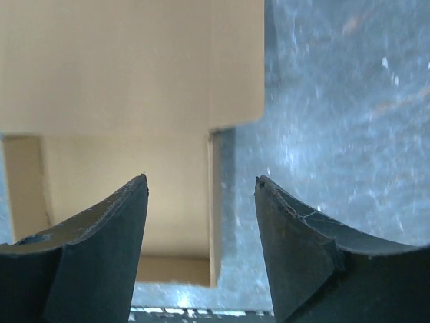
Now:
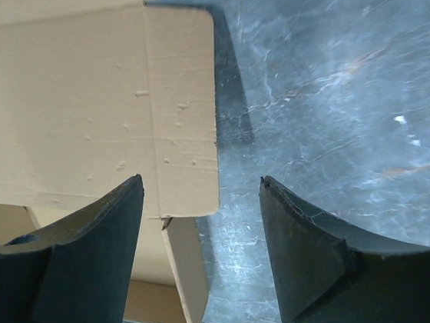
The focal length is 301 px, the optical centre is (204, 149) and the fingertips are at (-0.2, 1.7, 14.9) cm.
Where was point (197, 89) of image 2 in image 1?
[249, 41]
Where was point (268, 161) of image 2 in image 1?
[290, 100]
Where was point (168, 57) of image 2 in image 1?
[227, 17]
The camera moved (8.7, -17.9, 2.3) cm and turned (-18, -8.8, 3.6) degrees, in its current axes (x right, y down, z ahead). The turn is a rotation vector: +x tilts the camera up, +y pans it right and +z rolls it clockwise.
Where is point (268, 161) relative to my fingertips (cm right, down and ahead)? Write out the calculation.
In image 1: (290, 100)
Lens distortion: small
With the camera's turn undone = (290, 100) rotated by (18, 8.8, -3.6) degrees = (350, -21)
Disparity in y = -21 − 161 = -182 px
Pixels from centre = -21 − 149 = -170 px
Depth = (focal length × move down − pixels from centre × move ahead) / disparity = (301 × (-17.9) − (-170) × 2.3) / (-182) = (-5387.9 − (-391)) / (-182) = -4996.9 / (-182) = 27.5 cm
Right of the camera = (x − centre x) × depth / focal length = (268 − 204) × 27.5 / 301 = 5.8 cm
Down from the camera = (y − centre y) × depth / focal length = (161 − 149) × 27.5 / 301 = 1.1 cm
Offset = (right, down, depth) − fingertips = (5.8, 1.1, 27.5) − (-0.2, 1.7, 14.9) = (6.0, -0.6, 12.6) cm
Between the fingers? no
